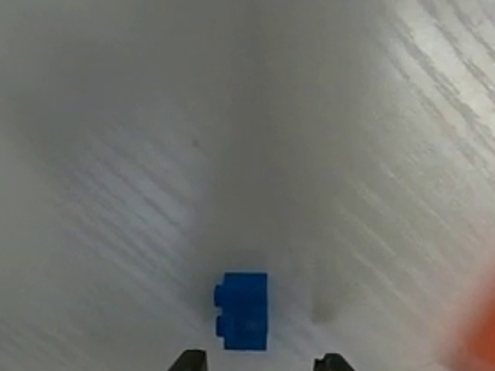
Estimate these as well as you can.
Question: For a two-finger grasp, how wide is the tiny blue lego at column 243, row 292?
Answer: approximately 1.0 cm

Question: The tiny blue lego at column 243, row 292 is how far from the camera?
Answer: approximately 15.1 cm

